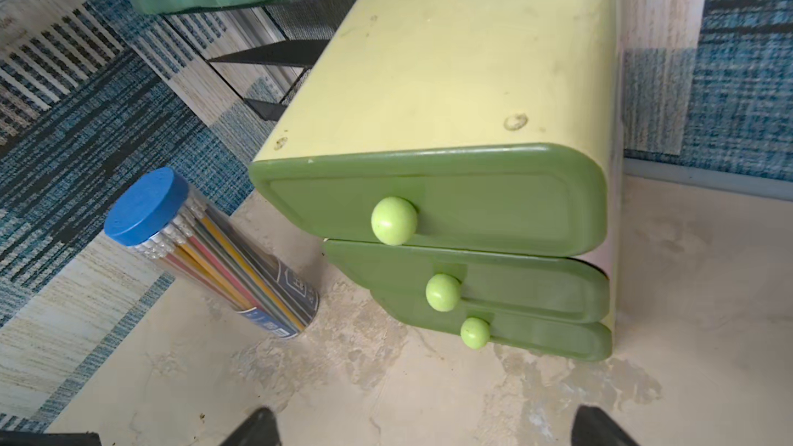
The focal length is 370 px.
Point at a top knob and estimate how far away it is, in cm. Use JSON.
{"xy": [393, 219], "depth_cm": 18.2}
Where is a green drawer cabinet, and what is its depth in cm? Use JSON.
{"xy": [475, 82], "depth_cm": 17.1}
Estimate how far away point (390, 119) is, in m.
0.182
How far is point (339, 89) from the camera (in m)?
0.220
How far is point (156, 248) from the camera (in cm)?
30.4
